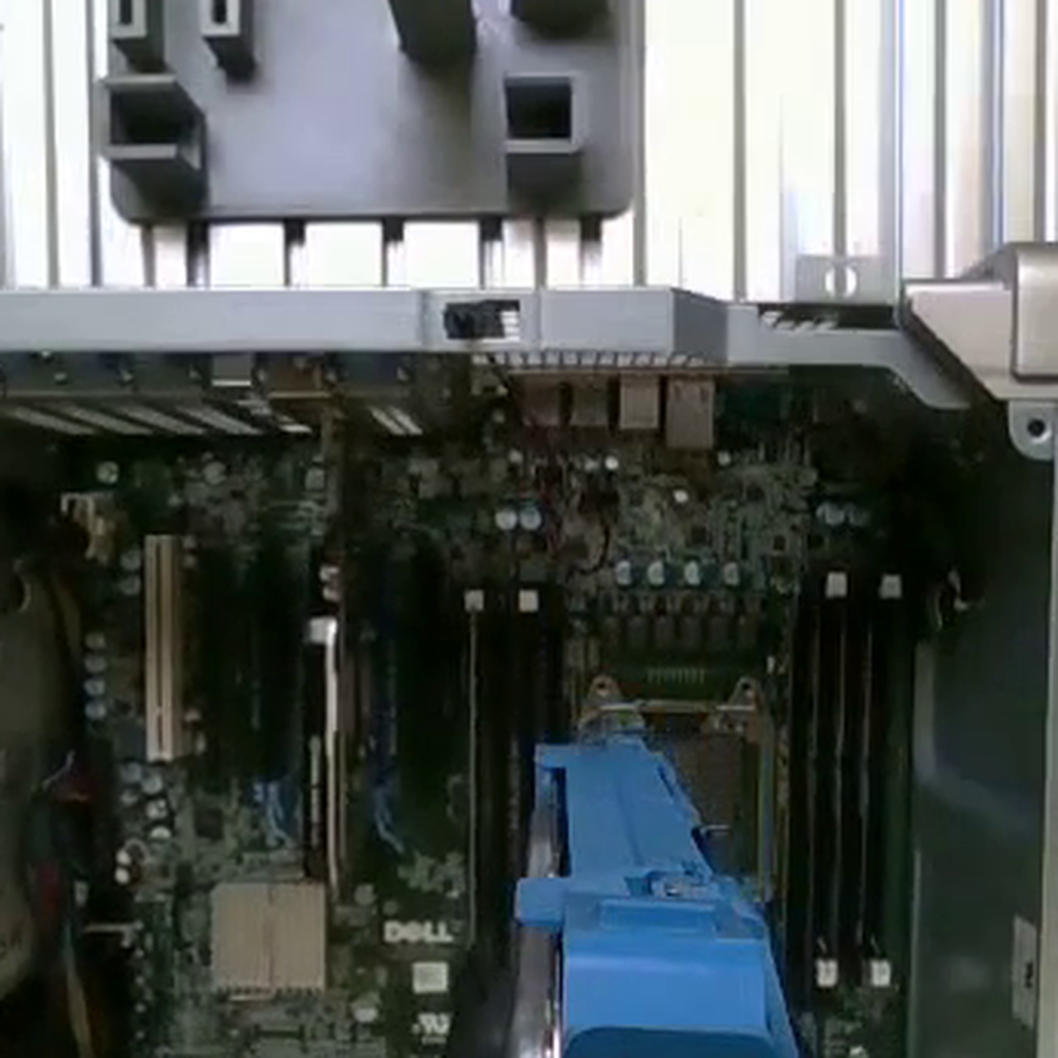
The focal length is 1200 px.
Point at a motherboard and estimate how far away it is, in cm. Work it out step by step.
Location: (692, 533)
Opposite edges: (94, 770), (902, 712)
Size in pixels = sqrt((902 - 94)**2 + (770 - 712)**2) = 810 px
Real size ~ 31.5 cm
Distance = focal length * real size / size in pixels = 1200 * 31.5 / 810 = 46.7 cm
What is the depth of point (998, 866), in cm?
37.9
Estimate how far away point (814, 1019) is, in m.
0.47
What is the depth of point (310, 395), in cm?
35.9
